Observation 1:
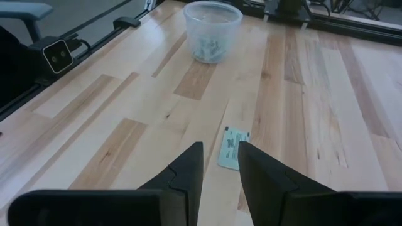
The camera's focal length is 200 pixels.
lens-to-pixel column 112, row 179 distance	9 in
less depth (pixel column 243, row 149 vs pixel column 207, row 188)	pixel column 243, row 149
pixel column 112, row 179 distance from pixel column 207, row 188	4 in
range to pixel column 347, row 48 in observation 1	20 in
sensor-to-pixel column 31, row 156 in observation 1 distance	9 in
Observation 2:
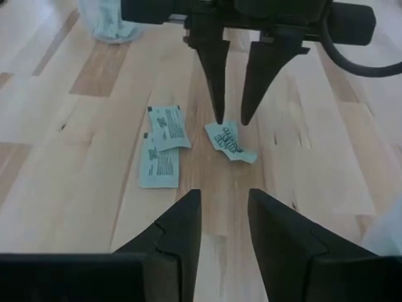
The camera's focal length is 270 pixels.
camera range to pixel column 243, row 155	10 in
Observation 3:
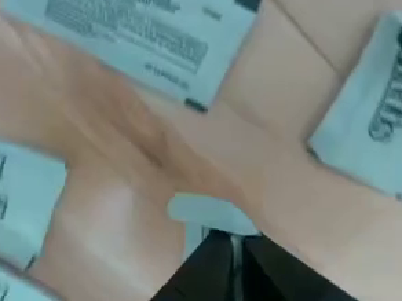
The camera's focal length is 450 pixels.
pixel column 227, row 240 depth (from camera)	4 in
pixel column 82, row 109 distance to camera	5 in
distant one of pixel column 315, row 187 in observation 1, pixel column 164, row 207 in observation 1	pixel column 315, row 187 in observation 1
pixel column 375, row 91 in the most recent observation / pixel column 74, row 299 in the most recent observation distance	4 in
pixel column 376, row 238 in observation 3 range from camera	5 in
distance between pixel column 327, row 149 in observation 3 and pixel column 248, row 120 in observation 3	1 in
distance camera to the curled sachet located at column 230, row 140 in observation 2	11 in
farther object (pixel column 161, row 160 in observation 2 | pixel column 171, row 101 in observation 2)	pixel column 171, row 101 in observation 2
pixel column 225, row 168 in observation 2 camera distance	10 in
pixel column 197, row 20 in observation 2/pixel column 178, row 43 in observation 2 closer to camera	pixel column 197, row 20 in observation 2
